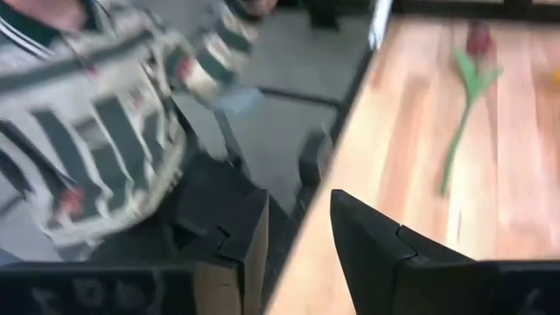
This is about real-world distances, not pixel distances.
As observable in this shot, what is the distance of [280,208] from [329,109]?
0.205 m

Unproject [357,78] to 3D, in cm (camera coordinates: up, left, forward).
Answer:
(13.1, -13.4, 47.6)

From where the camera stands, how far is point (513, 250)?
274 millimetres

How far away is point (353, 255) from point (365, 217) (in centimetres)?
1.2

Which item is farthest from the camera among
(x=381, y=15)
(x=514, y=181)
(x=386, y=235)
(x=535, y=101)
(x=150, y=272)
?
(x=381, y=15)

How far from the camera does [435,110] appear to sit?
40.5cm

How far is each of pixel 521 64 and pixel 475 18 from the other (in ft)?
0.491

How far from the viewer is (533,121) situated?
1.211ft

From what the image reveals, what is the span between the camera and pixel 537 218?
0.290m

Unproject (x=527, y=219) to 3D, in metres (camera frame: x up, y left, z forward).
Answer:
(-0.065, -0.258, 0.291)

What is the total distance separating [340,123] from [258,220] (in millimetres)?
356

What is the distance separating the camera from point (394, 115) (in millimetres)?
409

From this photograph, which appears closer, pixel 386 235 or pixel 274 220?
pixel 386 235

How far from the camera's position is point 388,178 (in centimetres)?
34.4

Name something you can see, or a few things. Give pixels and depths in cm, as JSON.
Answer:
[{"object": "long green stem", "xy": [451, 156], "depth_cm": 35.2}]

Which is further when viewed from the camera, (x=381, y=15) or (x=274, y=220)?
(x=381, y=15)

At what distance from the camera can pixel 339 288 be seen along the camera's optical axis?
10.78 inches

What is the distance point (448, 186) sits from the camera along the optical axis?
0.327m
